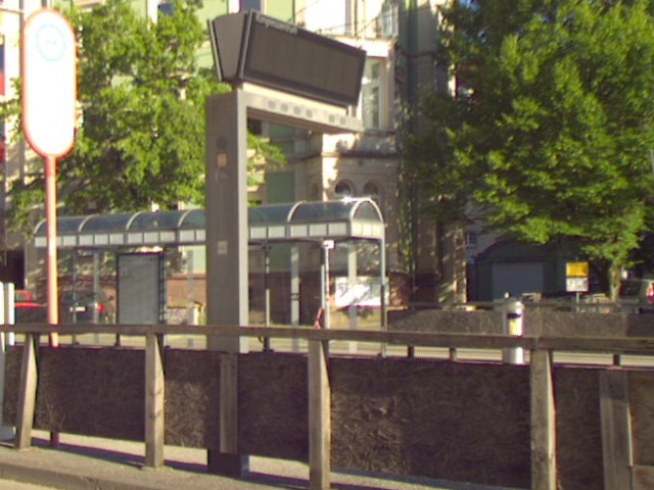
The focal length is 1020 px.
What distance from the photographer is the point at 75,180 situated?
3309 centimetres

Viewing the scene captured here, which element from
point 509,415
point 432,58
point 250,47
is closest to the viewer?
point 509,415

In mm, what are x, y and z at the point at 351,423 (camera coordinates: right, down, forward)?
(133, 1076, 6401)

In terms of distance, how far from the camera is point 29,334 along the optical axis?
8.07 metres

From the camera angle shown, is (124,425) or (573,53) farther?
(573,53)

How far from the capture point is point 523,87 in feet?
102

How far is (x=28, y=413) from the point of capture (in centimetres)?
795

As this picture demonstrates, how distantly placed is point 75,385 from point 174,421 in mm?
1084

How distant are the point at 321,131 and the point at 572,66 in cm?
2313

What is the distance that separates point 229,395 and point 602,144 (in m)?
25.0

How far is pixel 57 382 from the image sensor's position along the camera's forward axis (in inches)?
312

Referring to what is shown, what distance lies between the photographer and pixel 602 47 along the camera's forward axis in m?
30.4

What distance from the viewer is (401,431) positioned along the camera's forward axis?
20.5 ft

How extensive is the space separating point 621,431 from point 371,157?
1185 inches

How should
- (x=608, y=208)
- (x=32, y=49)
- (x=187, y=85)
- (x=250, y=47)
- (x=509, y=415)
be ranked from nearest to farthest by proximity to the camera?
(x=509, y=415), (x=250, y=47), (x=32, y=49), (x=187, y=85), (x=608, y=208)

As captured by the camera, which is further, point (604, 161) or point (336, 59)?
point (604, 161)

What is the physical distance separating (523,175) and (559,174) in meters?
0.96

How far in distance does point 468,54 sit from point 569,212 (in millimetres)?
5824

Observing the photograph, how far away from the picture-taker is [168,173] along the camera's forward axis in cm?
3242

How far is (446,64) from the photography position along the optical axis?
4043 cm

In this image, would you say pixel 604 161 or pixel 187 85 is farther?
pixel 187 85

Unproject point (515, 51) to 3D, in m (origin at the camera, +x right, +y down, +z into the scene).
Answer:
(5.44, -5.59, 31.87)

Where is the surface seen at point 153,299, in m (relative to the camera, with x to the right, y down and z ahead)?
(-3.90, 1.18, 22.52)
